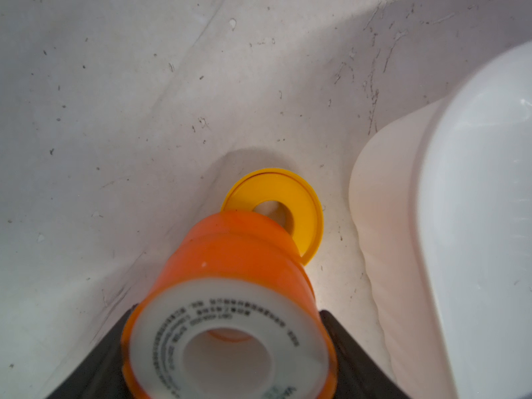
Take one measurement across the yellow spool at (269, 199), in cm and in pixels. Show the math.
Actual span ~ 5.3 cm
Opposite edges: (239, 180), (322, 234)
Span in pixels = sqrt((322 - 239)**2 + (234 - 180)**2) = 99 px
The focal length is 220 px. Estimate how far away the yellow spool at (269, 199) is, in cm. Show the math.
Depth = focal length * actual span / span in pixels = 220 * 5.3 / 99 = 11.8 cm
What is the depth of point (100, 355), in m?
0.06
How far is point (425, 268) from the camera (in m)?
0.07
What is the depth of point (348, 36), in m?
0.13
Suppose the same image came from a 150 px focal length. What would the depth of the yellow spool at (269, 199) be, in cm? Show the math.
Depth = focal length * actual span / span in pixels = 150 * 5.3 / 99 = 8.0 cm
